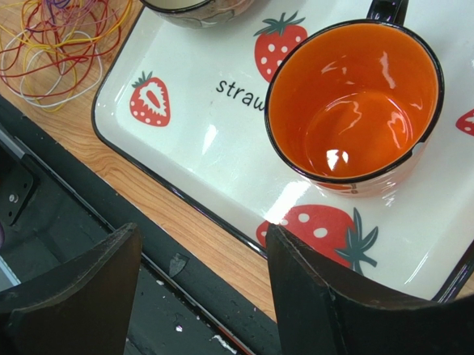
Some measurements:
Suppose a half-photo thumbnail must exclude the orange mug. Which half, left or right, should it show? Left.
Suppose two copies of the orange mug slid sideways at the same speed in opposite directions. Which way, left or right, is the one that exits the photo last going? Left.
